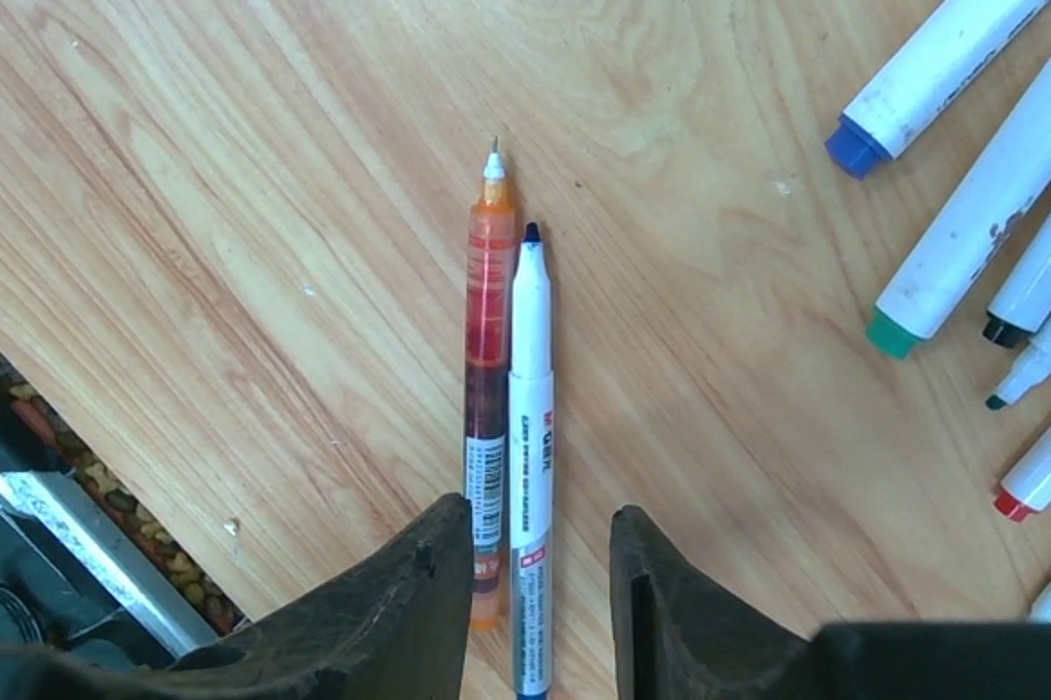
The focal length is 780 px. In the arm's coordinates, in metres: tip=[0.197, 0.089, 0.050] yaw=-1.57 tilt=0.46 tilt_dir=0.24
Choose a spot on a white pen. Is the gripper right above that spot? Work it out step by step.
White pen: at (530, 382)
Where the gripper would land: (565, 430)
Offset right in the image ≈ -0.006 m
Offset up in the image ≈ 0.015 m
Image right, in the arm's axes = (cos(yaw), sin(yaw)) = (cos(-1.57), sin(-1.57)) = (0.001, -1.000)
Image up, in the arm's axes = (-sin(yaw), cos(yaw)) = (1.000, 0.001)
Move = offset right × image right + offset up × image up = -0.006 × (0.001, -1.000) + 0.015 × (1.000, 0.001) = (0.015, 0.006) m
Goal = tip + move = (0.197, 0.089) + (0.015, 0.006) = (0.212, 0.095) m
Length of the move = √(0.015² + 0.006²) = 0.016 m
Lined up (within 0.02 m)? 0.016 < 0.02, so yes
